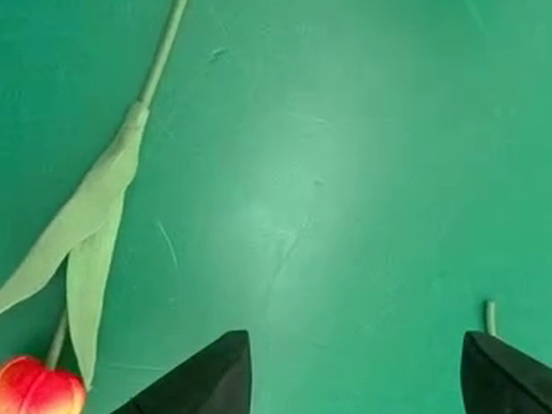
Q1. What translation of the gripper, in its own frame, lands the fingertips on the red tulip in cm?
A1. left by 11 centimetres, down by 6 centimetres and forward by 7 centimetres

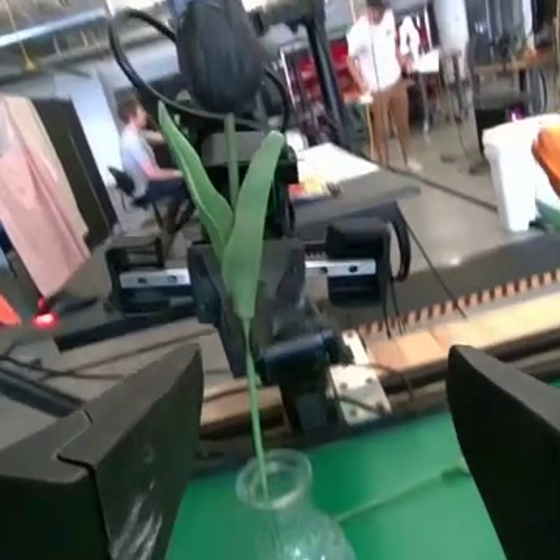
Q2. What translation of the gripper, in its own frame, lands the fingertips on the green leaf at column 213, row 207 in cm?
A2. left by 4 centimetres, up by 0 centimetres and forward by 15 centimetres

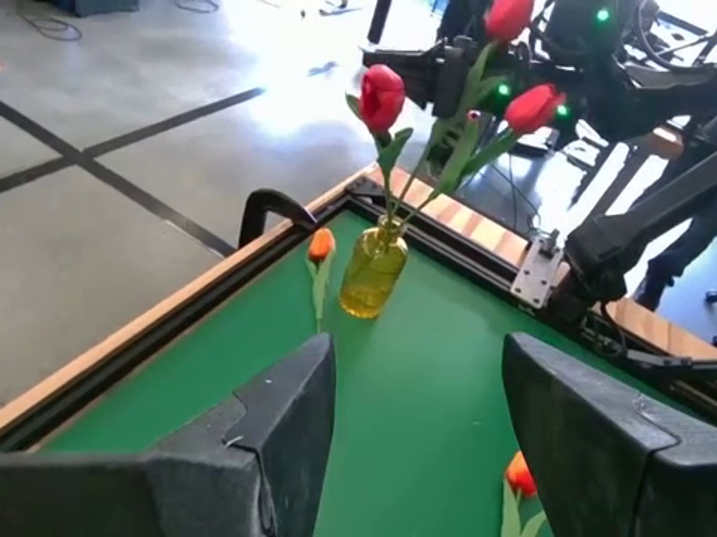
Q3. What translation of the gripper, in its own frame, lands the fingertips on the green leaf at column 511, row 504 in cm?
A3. right by 12 centimetres, down by 31 centimetres and forward by 26 centimetres

